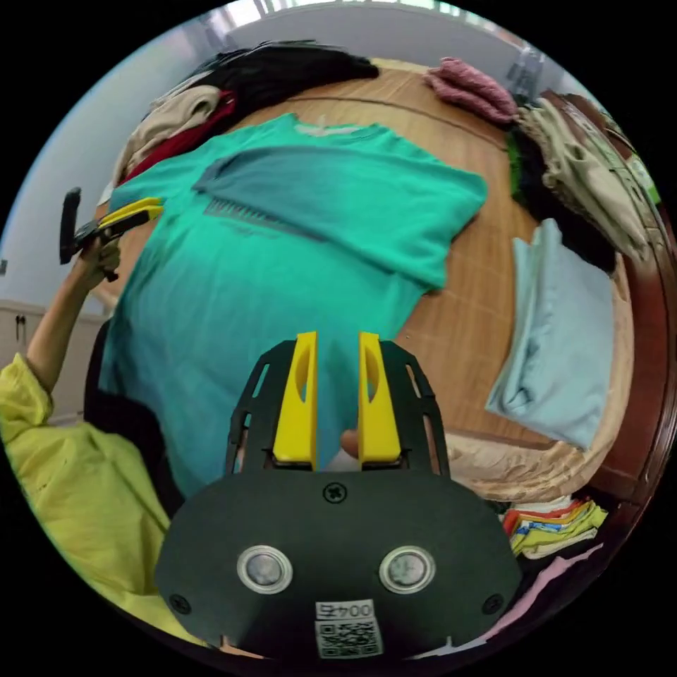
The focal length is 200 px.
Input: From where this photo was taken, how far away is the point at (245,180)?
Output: 0.359 metres.
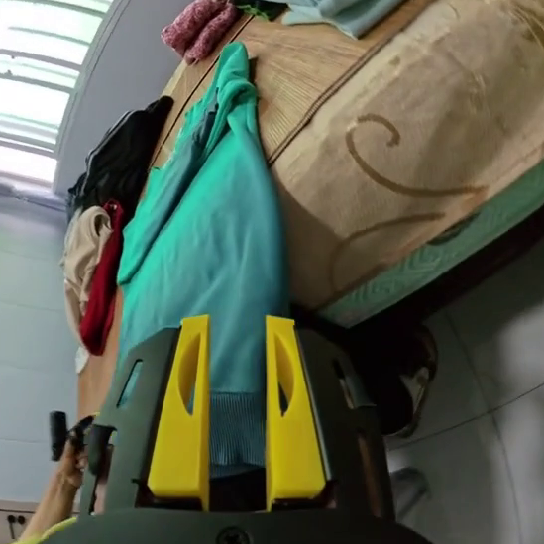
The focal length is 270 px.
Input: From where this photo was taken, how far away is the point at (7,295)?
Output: 2.196 metres.
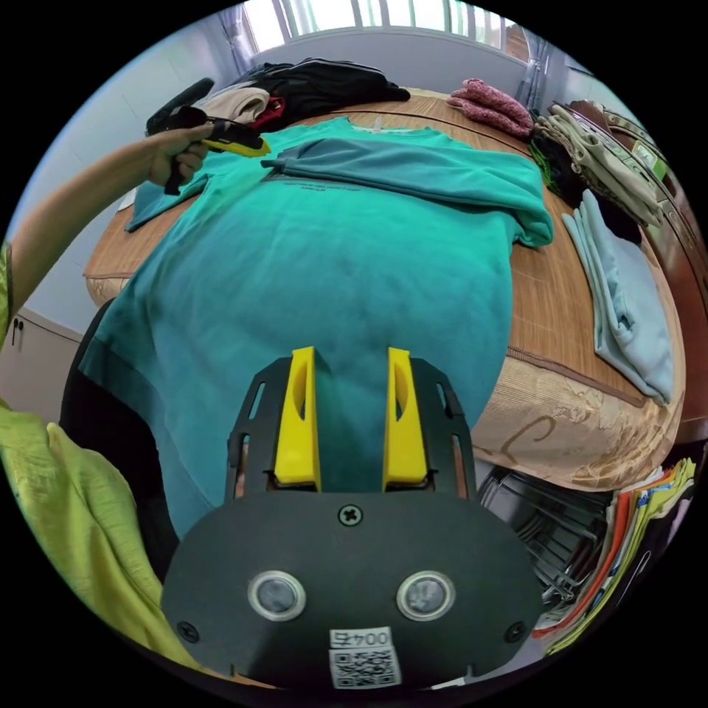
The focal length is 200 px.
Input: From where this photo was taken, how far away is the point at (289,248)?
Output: 0.275 metres.
